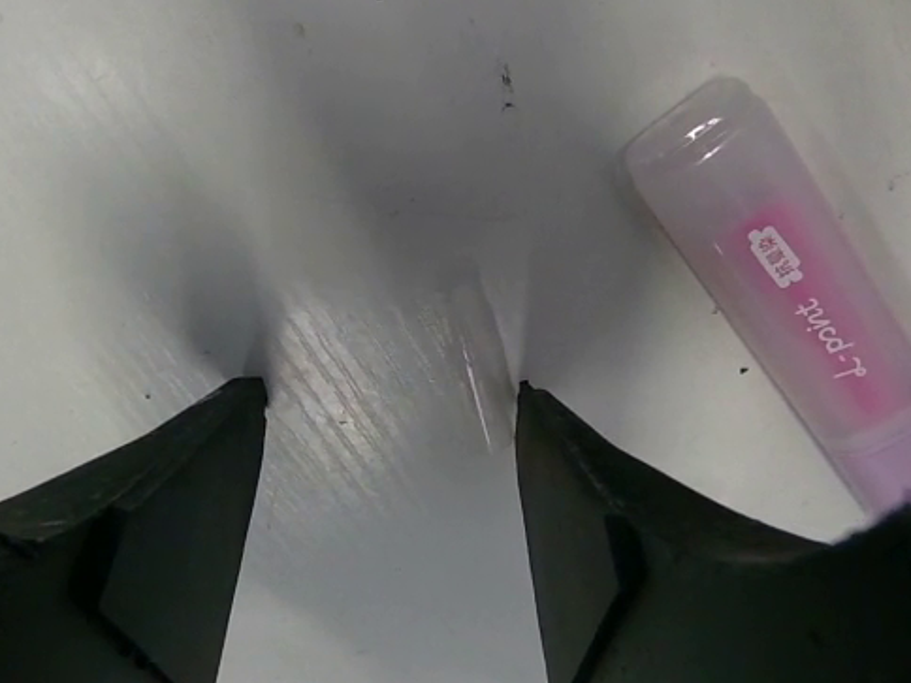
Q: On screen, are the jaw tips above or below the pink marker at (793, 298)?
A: The jaw tips appear below the pink marker at (793, 298) in the picture.
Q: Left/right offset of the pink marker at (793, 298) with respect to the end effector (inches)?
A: About 2.8 inches to the right.
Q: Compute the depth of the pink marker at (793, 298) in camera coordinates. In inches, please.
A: About 4.9 inches from the camera.
